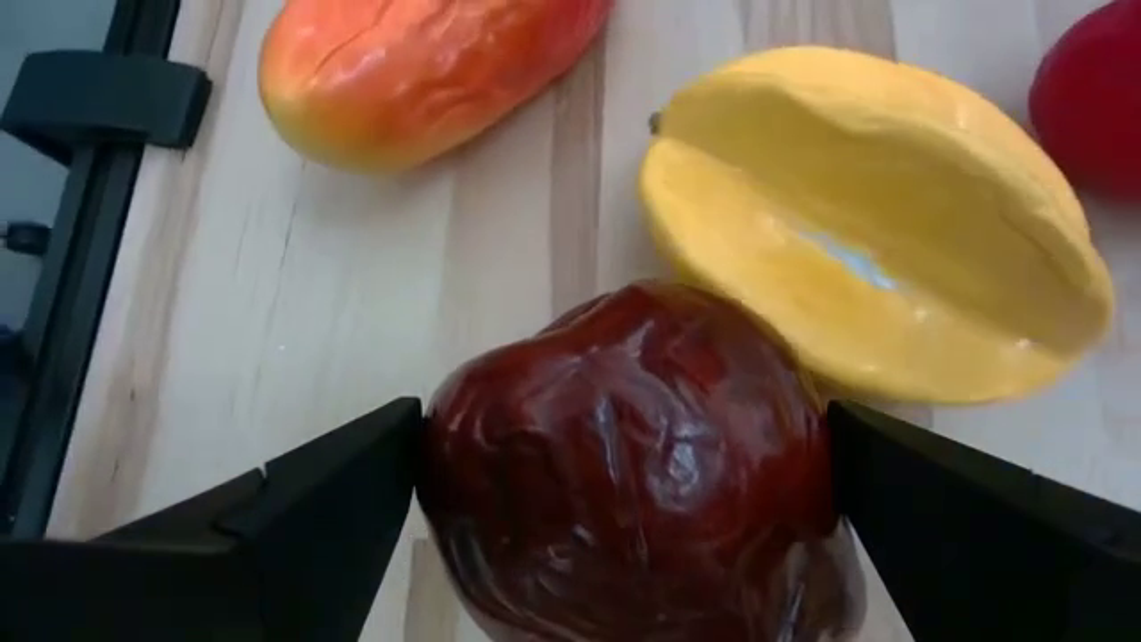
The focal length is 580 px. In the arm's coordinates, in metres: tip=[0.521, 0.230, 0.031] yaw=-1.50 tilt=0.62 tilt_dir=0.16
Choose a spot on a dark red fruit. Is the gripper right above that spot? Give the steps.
Dark red fruit: at (628, 468)
Where the gripper would land: (628, 421)
Offset right in the image: about -0.002 m
Offset up in the image: about -0.009 m
Image right, in the arm's axes = (cos(yaw), sin(yaw)) = (cos(-1.50), sin(-1.50)) = (0.071, -0.997)
Image up, in the arm's axes = (-sin(yaw), cos(yaw)) = (0.997, 0.071)
Move = offset right * image right + offset up * image up = -0.002 * (0.071, -0.997) + (-0.009) * (0.997, 0.071) = (-0.009, 0.001) m
Goal = tip + move = (0.521, 0.230) + (-0.009, 0.001) = (0.512, 0.231) m
Distance to move = sqrt((-0.009)^2 + 0.001^2) = 0.009 m
Lined up (within 0.02 m)? 0.009 < 0.02, so yes
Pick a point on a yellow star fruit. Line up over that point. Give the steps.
Yellow star fruit: at (885, 250)
Where the gripper would land: (628, 421)
Offset right in the image: about 0.048 m
Offset up in the image: about 0.032 m
Image right, in the arm's axes = (cos(yaw), sin(yaw)) = (cos(-1.50), sin(-1.50)) = (0.071, -0.997)
Image up, in the arm's axes = (-sin(yaw), cos(yaw)) = (0.997, 0.071)
Move = offset right * image right + offset up * image up = 0.048 * (0.071, -0.997) + 0.032 * (0.997, 0.071) = (0.035, -0.046) m
Goal = tip + move = (0.521, 0.230) + (0.035, -0.046) = (0.556, 0.184) m
Distance to move = sqrt(0.035^2 + (-0.046)^2) = 0.058 m
Lined up before the move (within 0.02 m)? 0.058 >= 0.02, so no
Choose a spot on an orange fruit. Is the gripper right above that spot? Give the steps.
Orange fruit: at (419, 72)
Where the gripper would land: (628, 421)
Offset right in the image: about -0.045 m
Offset up in the image: about 0.077 m
Image right, in the arm's axes = (cos(yaw), sin(yaw)) = (cos(-1.50), sin(-1.50)) = (0.071, -0.997)
Image up, in the arm's axes = (-sin(yaw), cos(yaw)) = (0.997, 0.071)
Move = offset right * image right + offset up * image up = -0.045 * (0.071, -0.997) + 0.077 * (0.997, 0.071) = (0.074, 0.050) m
Goal = tip + move = (0.521, 0.230) + (0.074, 0.050) = (0.595, 0.280) m
Distance to move = sqrt(0.074^2 + 0.050^2) = 0.089 m
Lined up (within 0.02 m)? 0.089 >= 0.02, so no
